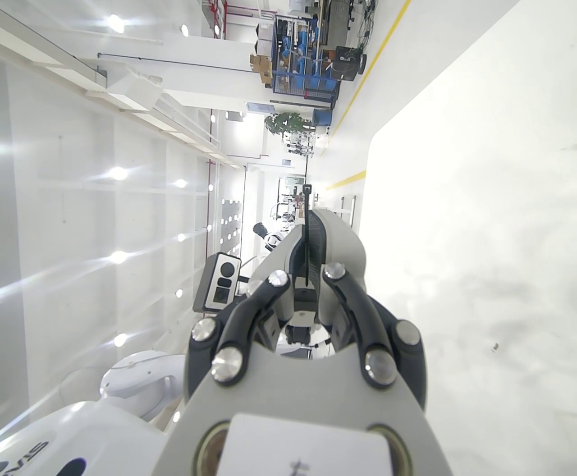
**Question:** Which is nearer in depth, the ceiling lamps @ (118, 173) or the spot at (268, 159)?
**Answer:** It looks like the ceiling lamps @ (118, 173) is nearer.

